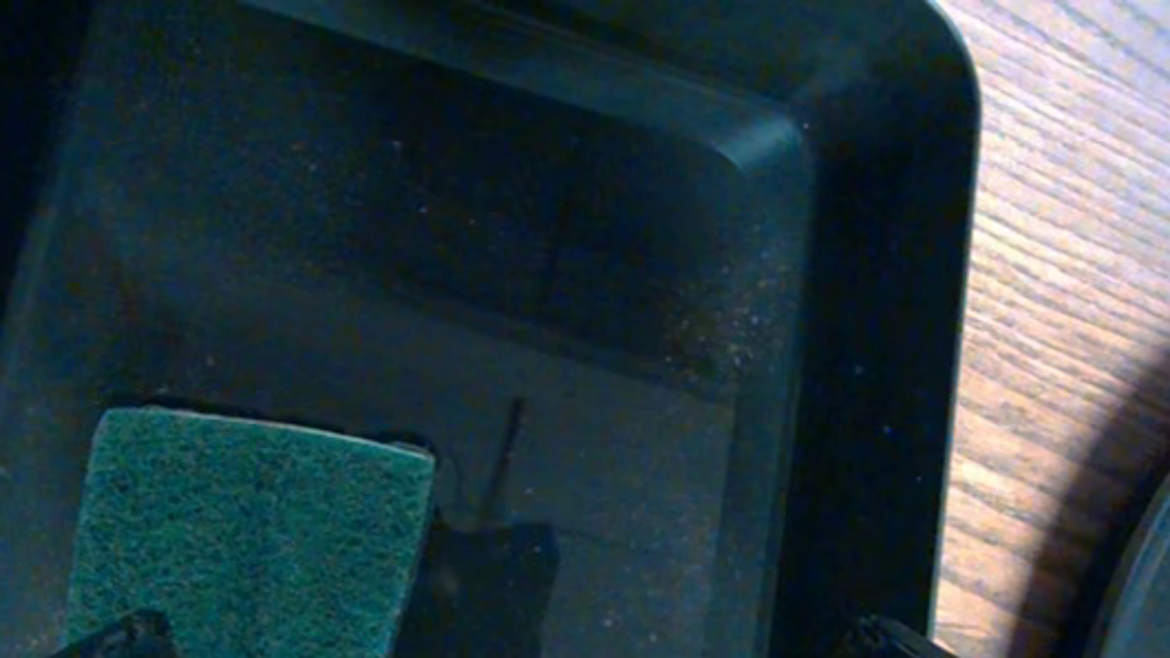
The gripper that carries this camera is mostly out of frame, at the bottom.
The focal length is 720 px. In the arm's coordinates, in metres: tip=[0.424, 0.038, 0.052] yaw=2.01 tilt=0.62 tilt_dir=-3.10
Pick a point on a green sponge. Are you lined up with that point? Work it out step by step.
Green sponge: pixel (250, 531)
Where the gripper would land, going straight down: (428, 588)
Offset right in the picture ≈ -0.034 m
Offset up in the picture ≈ 0.014 m
Picture right, in the arm's axes = (cos(yaw), sin(yaw)) = (cos(2.01), sin(2.01)) = (-0.425, 0.905)
Picture up, in the arm's axes = (-sin(yaw), cos(yaw)) = (-0.905, -0.425)
Move = offset right × picture right + offset up × picture up = -0.034 × (-0.425, 0.905) + 0.014 × (-0.905, -0.425) = (0.002, -0.037) m
Target = tip + move = (0.424, 0.038) + (0.002, -0.037) = (0.426, 0.001) m
Length of the move = √(0.002² + (-0.037)²) = 0.037 m
Lined up (within 0.02 m)? 0.037 ≥ 0.02, so no
